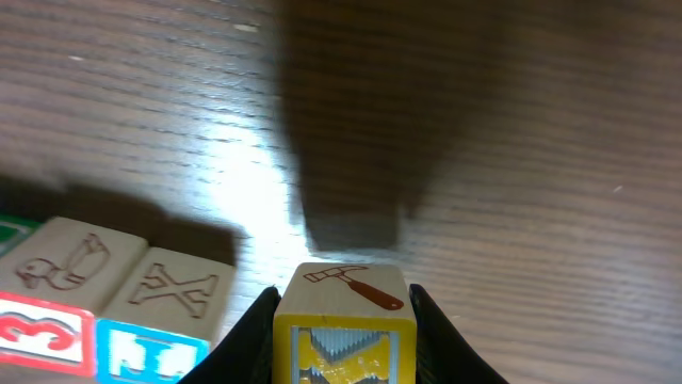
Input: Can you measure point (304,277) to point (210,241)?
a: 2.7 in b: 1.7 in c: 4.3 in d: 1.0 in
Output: b: 1.7 in
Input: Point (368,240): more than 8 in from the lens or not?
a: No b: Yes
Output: a: No
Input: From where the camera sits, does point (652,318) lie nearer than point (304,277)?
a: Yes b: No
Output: b: No
